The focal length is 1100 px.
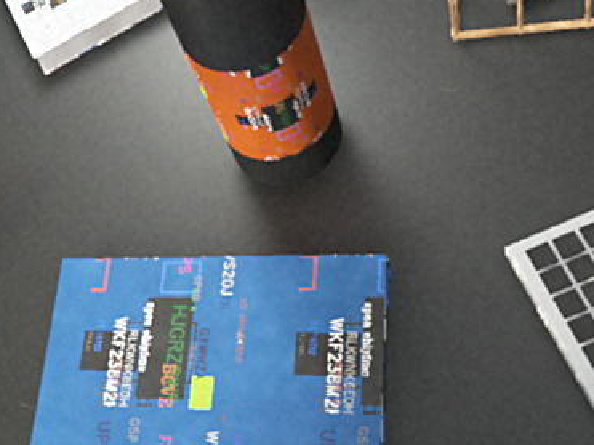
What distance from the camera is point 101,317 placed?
0.81 metres

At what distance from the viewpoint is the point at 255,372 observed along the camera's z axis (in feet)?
2.51

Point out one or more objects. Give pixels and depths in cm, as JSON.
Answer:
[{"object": "bottle", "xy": [239, 13], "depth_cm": 66.5}]

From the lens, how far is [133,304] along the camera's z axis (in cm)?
80.5

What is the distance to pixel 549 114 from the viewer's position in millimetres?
837

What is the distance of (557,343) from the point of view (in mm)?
752

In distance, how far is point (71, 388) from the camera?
2.573 ft

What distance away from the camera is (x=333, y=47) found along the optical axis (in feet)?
2.96
